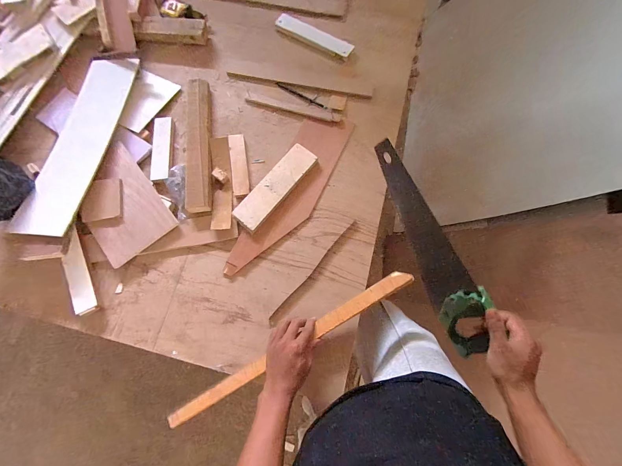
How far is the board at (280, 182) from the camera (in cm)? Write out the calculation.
Endpoints: (308, 150), (240, 224)
Physical span ≈ 24.7 cm
Apparent span = √((308 − 240)² + (224 − 150)²) = 100 px
Focal length ≈ 280 px
Depth = focal length × physical span ÷ apparent span = 280 × 24.7 ÷ 100 = 69.2 cm
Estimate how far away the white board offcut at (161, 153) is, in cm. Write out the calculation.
Endpoints: (164, 117), (159, 180)
Physical span ≈ 16.5 cm
Apparent span = √((164 − 159)² + (180 − 117)²) = 63 px
Depth = focal length × physical span ÷ apparent span = 280 × 16.5 ÷ 63 = 73.3 cm
